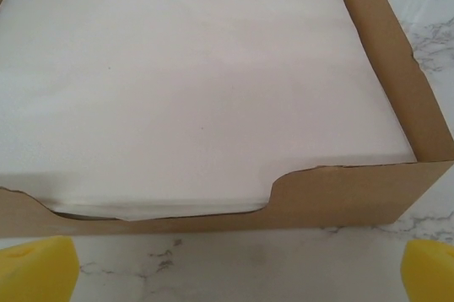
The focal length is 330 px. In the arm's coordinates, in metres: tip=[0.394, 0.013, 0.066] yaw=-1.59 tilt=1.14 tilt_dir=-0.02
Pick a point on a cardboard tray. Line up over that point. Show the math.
Cardboard tray: at (348, 196)
Going straight down, the gripper lands at: (239, 299)
Error right in the image: about 0.041 m
Error up in the image: about 0.029 m
Image right, in the arm's axes = (cos(yaw), sin(yaw)) = (cos(-1.59), sin(-1.59)) = (-0.019, -1.000)
Image up, in the arm's axes = (-sin(yaw), cos(yaw)) = (1.000, -0.019)
Move = error right * image right + error up * image up = 0.041 * (-0.019, -1.000) + 0.029 * (1.000, -0.019) = (0.028, -0.042) m
New position = tip + move = (0.394, 0.013) + (0.028, -0.042) = (0.422, -0.029) m
Distance to move = sqrt(0.028^2 + (-0.042)^2) = 0.050 m
Already lined up (within 0.02 m)? 0.050 >= 0.02, so no
